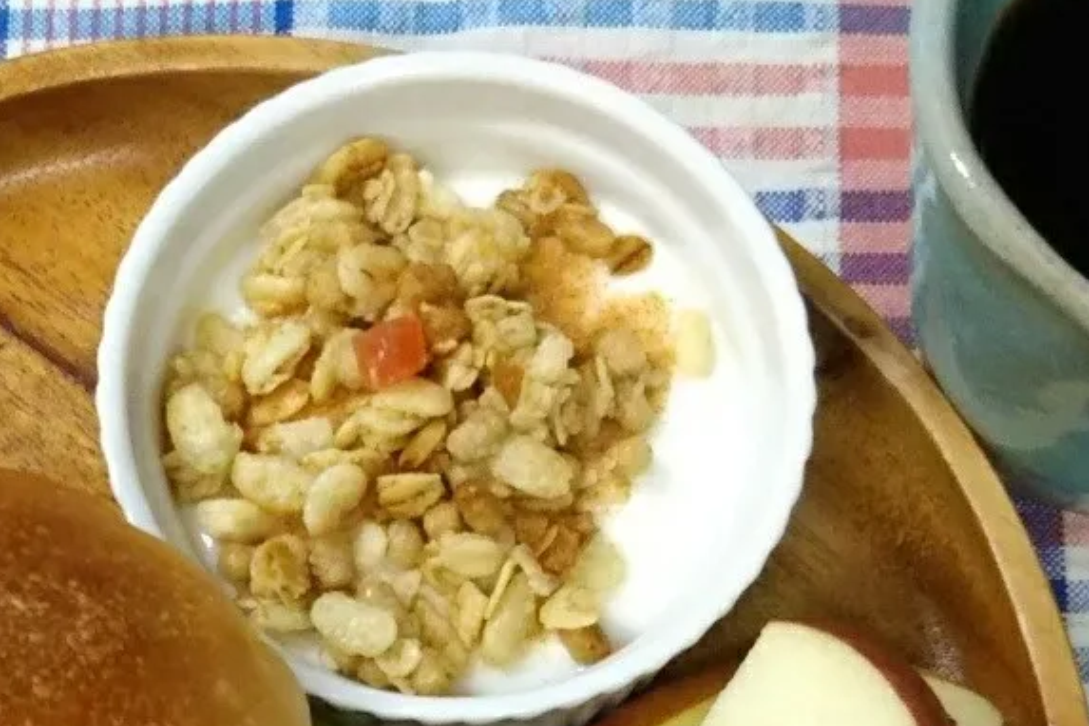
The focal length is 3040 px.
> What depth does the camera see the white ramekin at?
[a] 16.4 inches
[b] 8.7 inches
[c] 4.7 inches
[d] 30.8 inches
[a]
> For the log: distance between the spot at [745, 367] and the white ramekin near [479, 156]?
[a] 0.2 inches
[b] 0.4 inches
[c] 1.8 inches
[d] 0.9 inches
[c]
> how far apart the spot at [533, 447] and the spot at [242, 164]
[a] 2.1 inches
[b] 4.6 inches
[a]
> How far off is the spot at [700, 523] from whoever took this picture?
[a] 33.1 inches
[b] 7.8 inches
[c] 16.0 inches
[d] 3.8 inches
[c]
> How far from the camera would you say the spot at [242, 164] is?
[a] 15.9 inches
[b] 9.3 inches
[a]
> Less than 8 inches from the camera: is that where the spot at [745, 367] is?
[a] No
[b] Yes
[a]
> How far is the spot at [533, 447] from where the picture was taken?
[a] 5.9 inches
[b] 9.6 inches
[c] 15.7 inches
[c]
